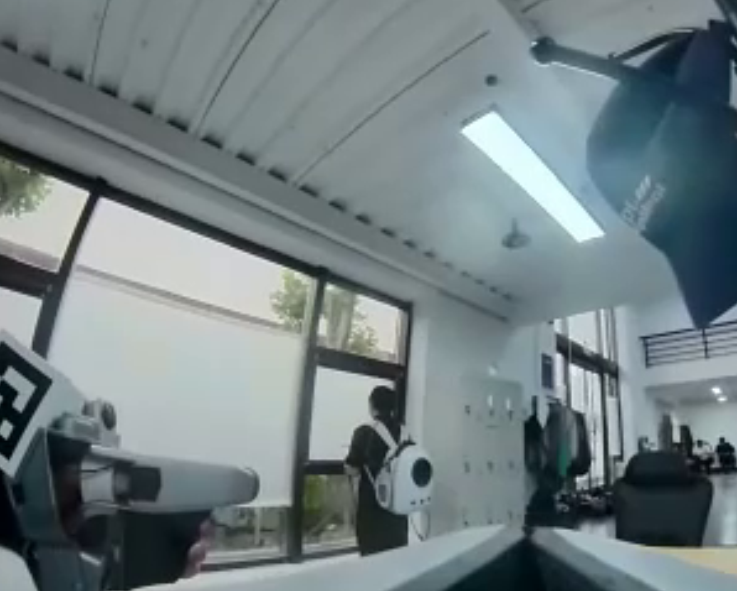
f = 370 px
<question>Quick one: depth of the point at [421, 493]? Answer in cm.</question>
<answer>Its depth is about 233.5 cm.</answer>
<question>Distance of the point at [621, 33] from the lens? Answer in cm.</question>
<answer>The depth is 120.4 cm.</answer>
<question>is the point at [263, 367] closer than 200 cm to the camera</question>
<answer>no</answer>
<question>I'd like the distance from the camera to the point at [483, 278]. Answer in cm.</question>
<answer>360.3 cm, roughly.</answer>
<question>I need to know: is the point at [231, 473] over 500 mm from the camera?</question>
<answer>no</answer>
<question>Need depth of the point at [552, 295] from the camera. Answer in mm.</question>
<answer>The depth is 3658 mm.</answer>
